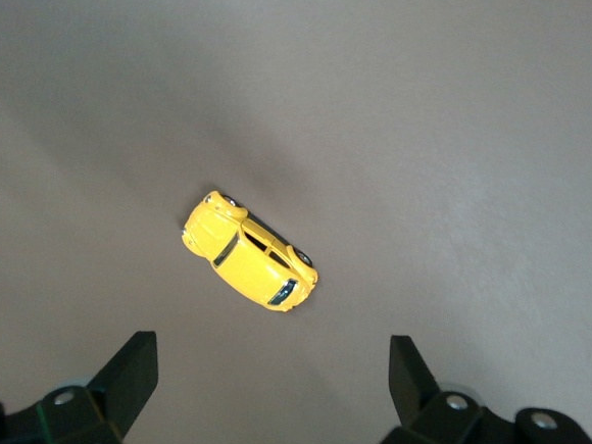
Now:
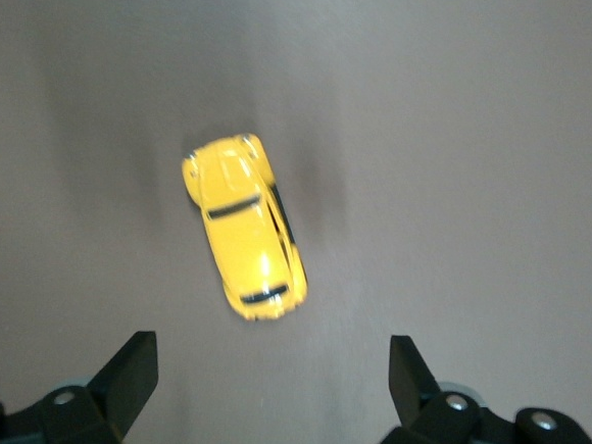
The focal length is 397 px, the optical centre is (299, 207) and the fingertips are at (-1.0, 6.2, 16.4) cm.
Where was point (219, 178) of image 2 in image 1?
[207, 236]
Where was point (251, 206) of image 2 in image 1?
[236, 242]
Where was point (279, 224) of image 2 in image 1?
[263, 241]
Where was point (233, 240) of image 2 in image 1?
[236, 270]
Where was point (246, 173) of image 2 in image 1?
[223, 220]
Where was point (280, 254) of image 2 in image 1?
[274, 264]
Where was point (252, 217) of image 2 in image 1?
[240, 249]
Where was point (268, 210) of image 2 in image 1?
[249, 238]
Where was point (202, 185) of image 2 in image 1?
[200, 246]
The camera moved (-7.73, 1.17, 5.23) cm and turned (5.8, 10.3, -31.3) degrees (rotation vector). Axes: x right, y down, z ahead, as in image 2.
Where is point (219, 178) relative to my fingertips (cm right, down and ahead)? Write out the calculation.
Same point in image 1: (207, 236)
Lens distortion: small
Corrected for the turn = (207, 236) rotated by (-5.8, -10.3, 31.3) degrees = (117, 202)
Shift in x = 117 - 219 = -102 px
Pixels from centre = 117 - 299 = -182 px
Depth = (focal length * move right - pixels from centre * move ahead) / shift = (397 * (-7.73) - (-182) * 5.23) / (-102) = (-3068.81 - (-951.86)) / (-102) = -2116.95 / (-102) = 20.8 cm
Right of the camera = (x - centre x) * depth / focal length = (219 - 299) * 20.8 / 397 = -4.2 cm
Down from the camera = (y - centre y) * depth / focal length = (178 - 207) * 20.8 / 397 = -1.5 cm
From the fingertips = (right, down, depth) - fingertips = (-4.2, -1.5, 20.8) - (-1.0, 6.2, 16.4) = (-3.2, -7.7, 4.4) cm
Between the fingers? no
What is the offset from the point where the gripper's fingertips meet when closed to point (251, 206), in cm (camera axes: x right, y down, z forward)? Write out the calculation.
Same point in image 1: (236, 242)
Lens distortion: small
Corrected for the turn = (236, 242) rotated by (-5.8, -10.3, 31.3) degrees = (142, 224)
Shift in x = 142 - 251 = -109 px
Pixels from centre = 142 - 299 = -157 px
Depth = (focal length * move right - pixels from centre * move ahead) / shift = (397 * (-7.73) - (-157) * 5.23) / (-109) = (-3068.81 - (-821.11)) / (-109) = -2247.7 / (-109) = 20.6 cm
Right of the camera = (x - centre x) * depth / focal length = (251 - 299) * 20.6 / 397 = -2.5 cm
Down from the camera = (y - centre y) * depth / focal length = (206 - 207) * 20.6 / 397 = -0.1 cm
From the fingertips = (right, down, depth) - fingertips = (-2.5, -0.1, 20.6) - (-1.0, 6.2, 16.4) = (-1.5, -6.3, 4.2) cm
Between the fingers? no
